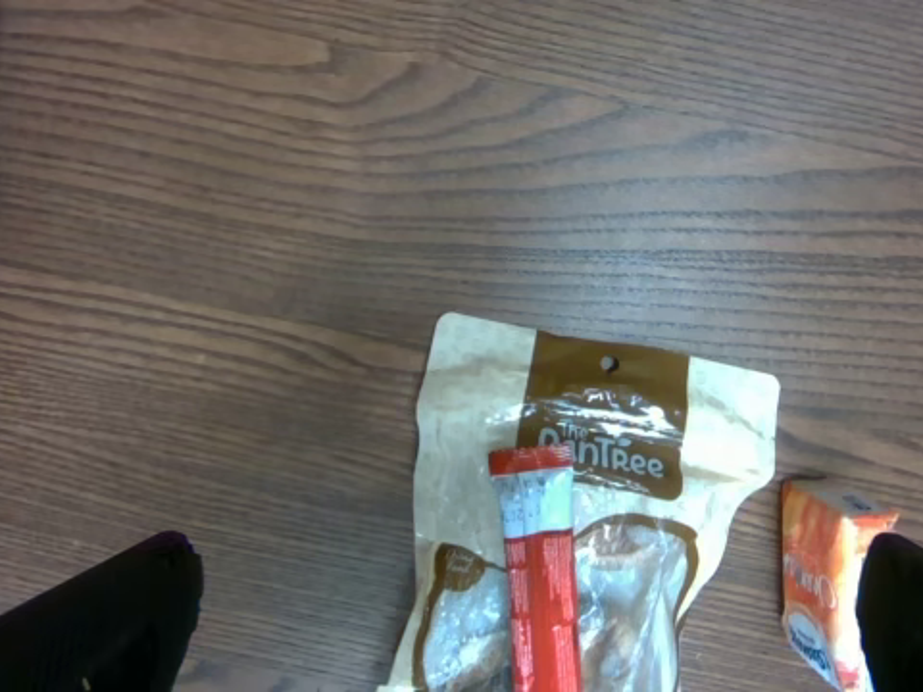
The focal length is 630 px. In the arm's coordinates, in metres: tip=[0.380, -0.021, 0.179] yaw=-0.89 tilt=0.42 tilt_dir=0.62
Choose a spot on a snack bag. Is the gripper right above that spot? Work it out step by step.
Snack bag: at (662, 414)
Spot straight below the gripper: (509, 415)
Gap right in the image ≈ 0.065 m
Gap up in the image ≈ 0.000 m
Image right, in the arm's axes = (cos(yaw), sin(yaw)) = (cos(-0.89), sin(-0.89)) = (0.629, -0.777)
Image up, in the arm's axes = (-sin(yaw), cos(yaw)) = (0.777, 0.629)
Move = gap right × image right + gap up × image up = 0.065 × (0.629, -0.777) + 0.000 × (0.777, 0.629) = (0.041, -0.051) m
New position = tip + move = (0.380, -0.021) + (0.041, -0.051) = (0.421, -0.072) m
Length of the move = √(0.041² + (-0.051)²) = 0.065 m
Lined up (within 0.02 m)? 0.065 ≥ 0.02, so no
